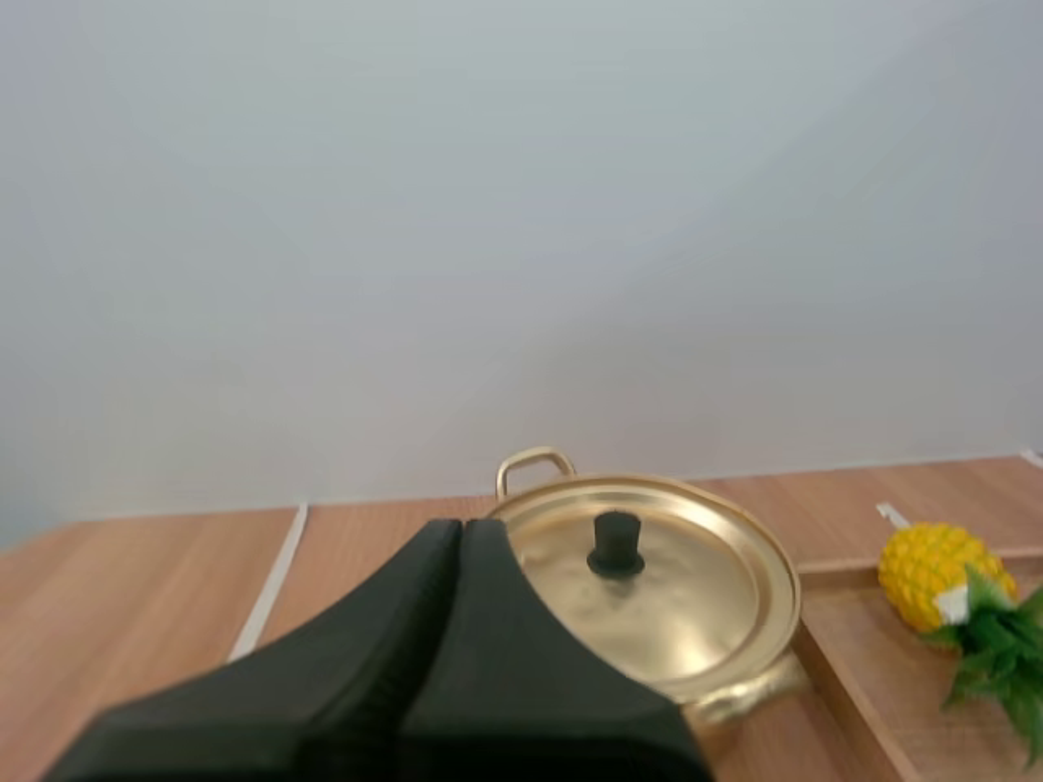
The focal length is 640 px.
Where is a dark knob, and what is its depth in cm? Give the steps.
Pixel: (613, 557)
Edge pixels: (616, 512), (616, 577)
Size in the image = 577 − 512 = 65 px
Physical size ≈ 3.0 cm
Distance = focal length × physical size ÷ size in the image = 640 × 3.0 ÷ 65 = 29.5 cm
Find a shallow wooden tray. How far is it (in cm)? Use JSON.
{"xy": [882, 683], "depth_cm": 32.0}
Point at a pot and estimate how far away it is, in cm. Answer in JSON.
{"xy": [660, 574], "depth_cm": 30.3}
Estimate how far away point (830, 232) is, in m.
0.458
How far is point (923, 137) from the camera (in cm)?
43.6
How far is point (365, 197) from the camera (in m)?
0.425
